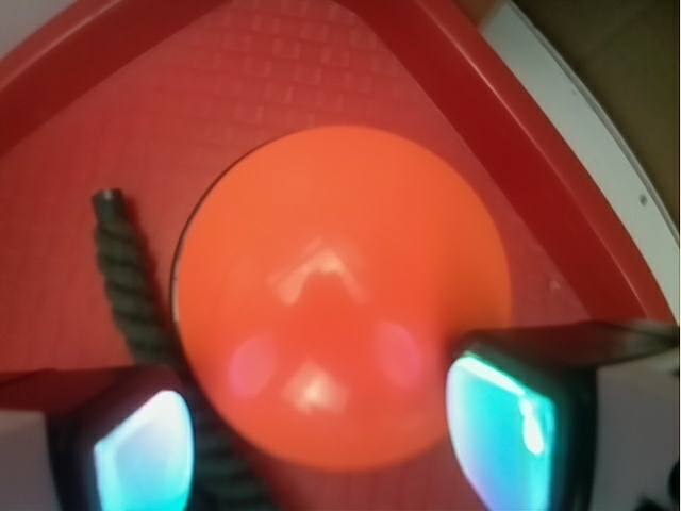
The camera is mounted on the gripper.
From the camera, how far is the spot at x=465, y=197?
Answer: about 0.076 m
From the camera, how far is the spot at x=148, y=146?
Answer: about 0.105 m
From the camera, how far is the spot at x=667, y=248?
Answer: about 0.127 m
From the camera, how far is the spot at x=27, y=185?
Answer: about 0.100 m
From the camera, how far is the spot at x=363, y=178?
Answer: about 0.075 m
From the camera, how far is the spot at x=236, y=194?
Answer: about 0.073 m
